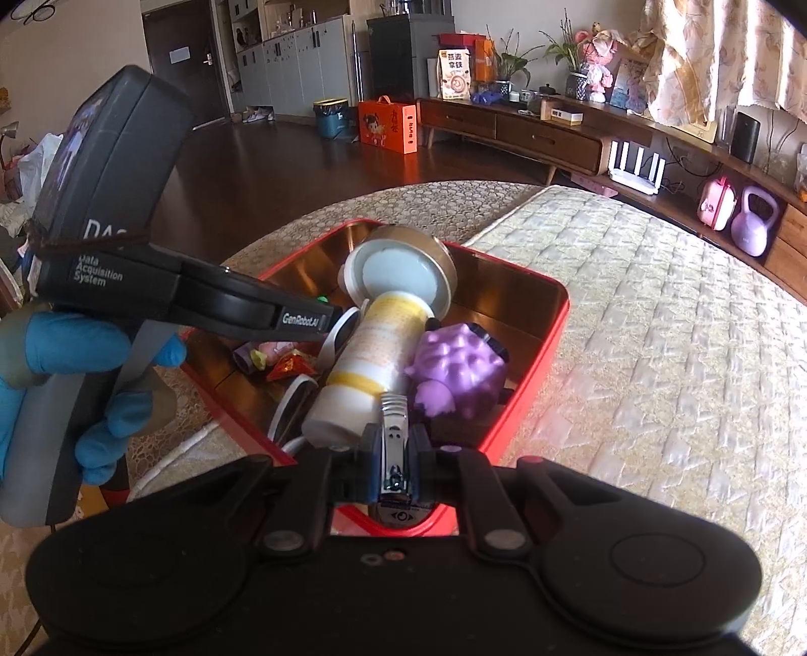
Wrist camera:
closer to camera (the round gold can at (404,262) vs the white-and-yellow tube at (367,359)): white-and-yellow tube
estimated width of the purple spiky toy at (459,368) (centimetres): 5
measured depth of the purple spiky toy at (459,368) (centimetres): 18
